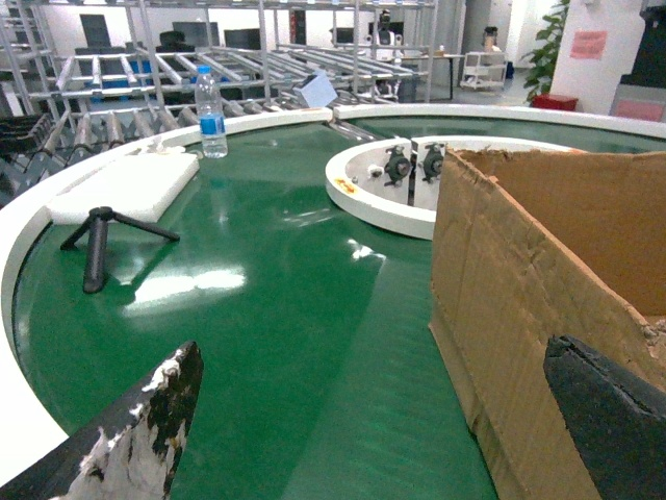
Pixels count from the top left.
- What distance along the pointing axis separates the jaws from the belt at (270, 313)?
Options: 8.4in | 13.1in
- 13.1in
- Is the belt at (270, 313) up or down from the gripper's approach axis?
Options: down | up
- down
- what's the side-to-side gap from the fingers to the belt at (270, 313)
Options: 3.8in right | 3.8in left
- 3.8in left
